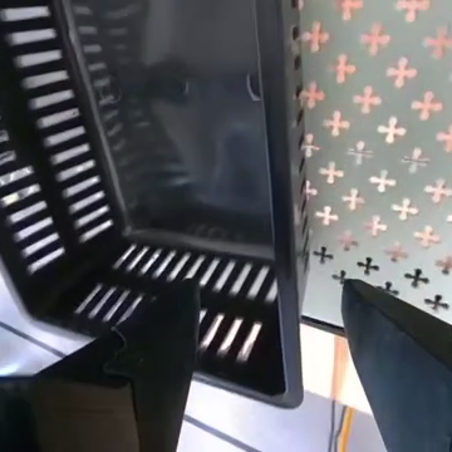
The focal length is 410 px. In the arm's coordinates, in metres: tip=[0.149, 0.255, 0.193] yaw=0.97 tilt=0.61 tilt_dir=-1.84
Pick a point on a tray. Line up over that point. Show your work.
Tray: pixel (146, 188)
Going straight down, the gripper lands at: (428, 125)
Error right in the image ≈ -0.207 m
Error up in the image ≈ -0.078 m
Image right, in the arm's axes = (cos(yaw), sin(yaw)) = (cos(0.97), sin(0.97)) = (0.565, 0.825)
Image up, in the arm's axes = (-sin(yaw), cos(yaw)) = (-0.825, 0.565)
Move = error right × image right + error up × image up = -0.207 × (0.565, 0.825) + (-0.078) × (-0.825, 0.565) = (-0.053, -0.215) m
Goal = tip + move = (0.149, 0.255) + (-0.053, -0.215) = (0.096, 0.040) m
Length of the move = √((-0.053)² + (-0.215)²) = 0.221 m
Lined up already (within 0.02 m)? 0.221 ≥ 0.02, so no
